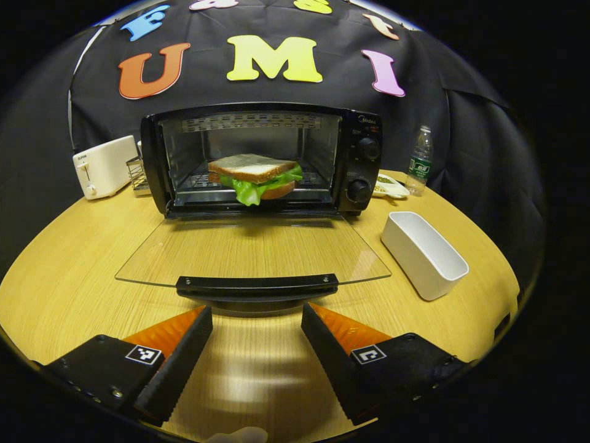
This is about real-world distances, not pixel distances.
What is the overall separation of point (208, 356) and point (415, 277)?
0.234 meters

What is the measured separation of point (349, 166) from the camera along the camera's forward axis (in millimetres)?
254

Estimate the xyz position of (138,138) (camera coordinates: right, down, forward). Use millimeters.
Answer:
(-517, -338, 455)

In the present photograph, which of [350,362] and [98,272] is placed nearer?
[350,362]

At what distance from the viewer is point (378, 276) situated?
212mm

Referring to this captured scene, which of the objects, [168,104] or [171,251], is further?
[168,104]

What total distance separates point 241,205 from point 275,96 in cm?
49.0

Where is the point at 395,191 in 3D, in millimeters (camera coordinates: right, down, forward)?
(240, -81, 416)

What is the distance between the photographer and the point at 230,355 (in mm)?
117

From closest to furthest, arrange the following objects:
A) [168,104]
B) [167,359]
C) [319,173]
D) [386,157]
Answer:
[167,359] < [319,173] < [168,104] < [386,157]

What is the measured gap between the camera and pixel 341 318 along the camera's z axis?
0.117m

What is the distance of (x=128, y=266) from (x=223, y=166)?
0.205 m

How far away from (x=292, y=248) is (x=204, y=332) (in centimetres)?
16.0

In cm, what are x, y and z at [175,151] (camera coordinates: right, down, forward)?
(-17.8, -12.6, 24.3)

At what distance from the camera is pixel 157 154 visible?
20.1 cm

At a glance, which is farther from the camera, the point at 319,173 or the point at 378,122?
the point at 319,173

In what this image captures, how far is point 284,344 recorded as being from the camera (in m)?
0.135

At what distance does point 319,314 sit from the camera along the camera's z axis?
0.409 feet

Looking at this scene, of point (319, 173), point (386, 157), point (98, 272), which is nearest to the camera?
point (98, 272)

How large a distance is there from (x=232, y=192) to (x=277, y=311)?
191 millimetres

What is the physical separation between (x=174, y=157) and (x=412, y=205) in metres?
0.485

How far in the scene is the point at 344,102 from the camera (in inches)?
21.78

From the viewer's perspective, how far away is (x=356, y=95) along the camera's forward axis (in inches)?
21.40
